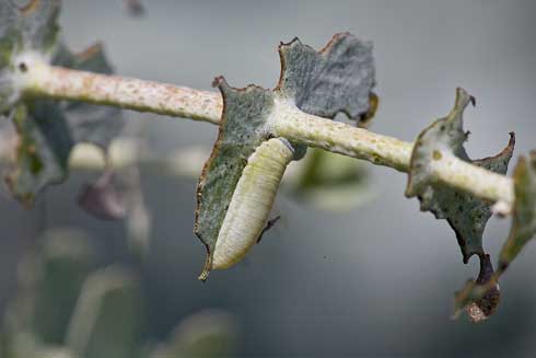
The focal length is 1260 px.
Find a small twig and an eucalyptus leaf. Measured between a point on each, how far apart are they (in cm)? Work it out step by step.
Small twig: at (279, 124), depth ≈ 17.7 cm
Eucalyptus leaf: at (445, 196), depth ≈ 17.1 cm
Offset in the image plane ≈ 2.5 cm
Depth offset = 17.7 − 17.1 = 0.6 cm
Distance = √(offset in the image plane² + depth offset²) = √(2.5² + 0.6²) = 2.6 cm
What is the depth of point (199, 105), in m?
0.179
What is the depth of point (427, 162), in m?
0.165
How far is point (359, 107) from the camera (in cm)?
20.5
